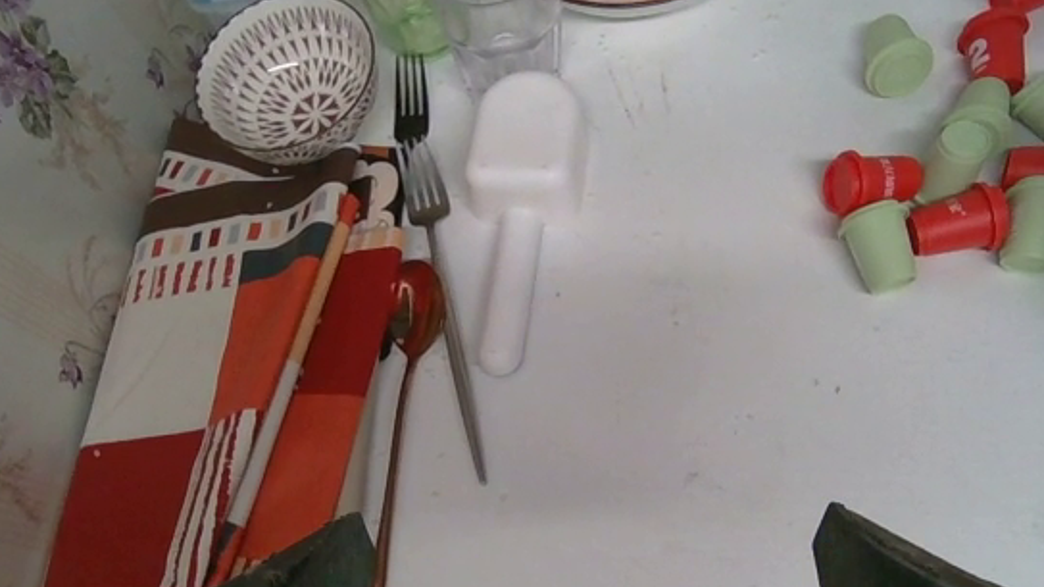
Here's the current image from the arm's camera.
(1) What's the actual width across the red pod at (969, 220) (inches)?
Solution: 1.1 in
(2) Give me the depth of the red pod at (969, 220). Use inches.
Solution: 15.3 in
